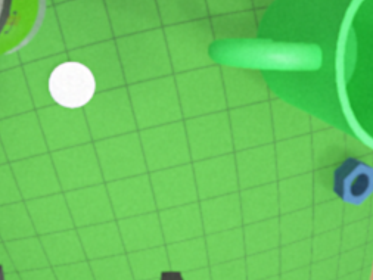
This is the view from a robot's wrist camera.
Query: Say the depth of pixel x=289, y=0. (Unit: millimeters)
Result: 158 millimetres
Query: What is the depth value of pixel x=37, y=139? (Unit: millimeters)
Result: 179 millimetres
Query: Could you estimate how far pixel x=155, y=224 is from the camera? (Unit: millimeters)
Result: 207 millimetres
Query: please estimate depth for the coin at x=71, y=84
(Unit: millimeters)
Result: 172 millimetres
